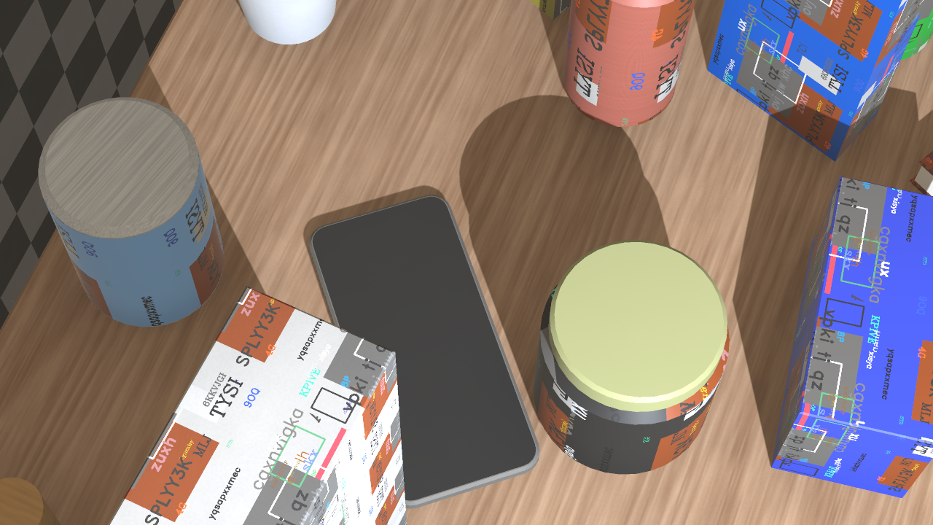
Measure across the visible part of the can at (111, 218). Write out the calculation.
Real size: about 7.1 cm
Opposite edges: (60, 236), (207, 187)
Size in the image = sqrt((207 - 60)^2 + (236 - 187)^2) = 155 px
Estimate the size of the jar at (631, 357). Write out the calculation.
Real size: about 8.5 cm
Opposite edges: (538, 345), (724, 369)
Size in the image = sqrt((724 - 538)^2 + (369 - 345)^2) = 188 px
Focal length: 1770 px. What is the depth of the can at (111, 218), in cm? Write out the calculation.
Distance = focal length * real size / size in the image = 1770 * 7.1 / 155 = 81.1 cm
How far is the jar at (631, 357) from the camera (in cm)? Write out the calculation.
Distance = focal length * real size / size in the image = 1770 * 8.5 / 188 = 80.0 cm
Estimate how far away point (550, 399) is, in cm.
83.0
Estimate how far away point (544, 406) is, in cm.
84.9
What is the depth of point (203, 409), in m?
0.580
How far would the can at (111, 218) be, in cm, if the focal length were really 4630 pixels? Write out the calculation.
Distance = focal length * real size / size in the image = 4630 * 7.1 / 155 = 212.1 cm
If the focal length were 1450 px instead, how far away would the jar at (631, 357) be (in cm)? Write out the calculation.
Distance = focal length * real size / size in the image = 1450 * 8.5 / 188 = 65.6 cm
